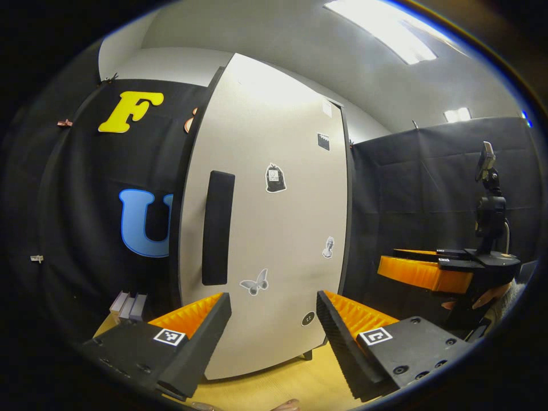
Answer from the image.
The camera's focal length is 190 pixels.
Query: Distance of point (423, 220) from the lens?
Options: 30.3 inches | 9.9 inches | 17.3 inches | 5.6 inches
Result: 30.3 inches
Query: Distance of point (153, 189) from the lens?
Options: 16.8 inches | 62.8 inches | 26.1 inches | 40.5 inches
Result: 26.1 inches
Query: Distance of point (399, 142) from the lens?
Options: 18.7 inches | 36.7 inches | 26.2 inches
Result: 36.7 inches
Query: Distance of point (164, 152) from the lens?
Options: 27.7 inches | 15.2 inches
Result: 27.7 inches
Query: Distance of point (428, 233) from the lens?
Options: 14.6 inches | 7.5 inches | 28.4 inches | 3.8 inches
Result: 28.4 inches
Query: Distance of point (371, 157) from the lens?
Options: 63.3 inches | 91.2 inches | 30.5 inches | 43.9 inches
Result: 43.9 inches
